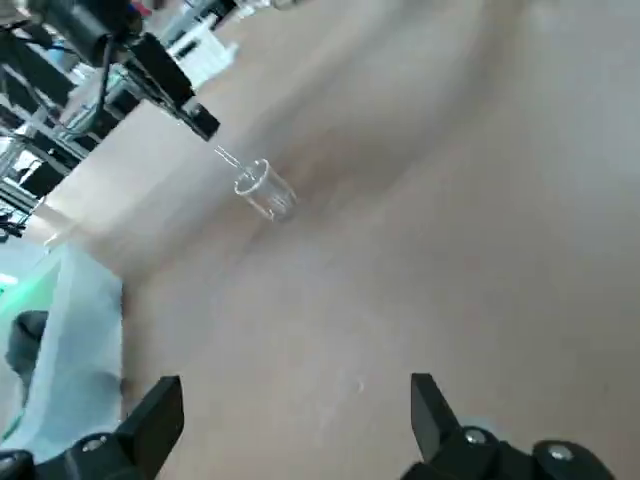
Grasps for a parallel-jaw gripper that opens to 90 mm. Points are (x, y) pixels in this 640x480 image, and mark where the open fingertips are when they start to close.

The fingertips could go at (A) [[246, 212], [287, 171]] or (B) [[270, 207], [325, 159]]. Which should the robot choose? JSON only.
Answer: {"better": "A", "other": "finger_hits_object"}

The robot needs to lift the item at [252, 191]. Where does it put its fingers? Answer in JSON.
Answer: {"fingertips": [[246, 213], [288, 171]]}

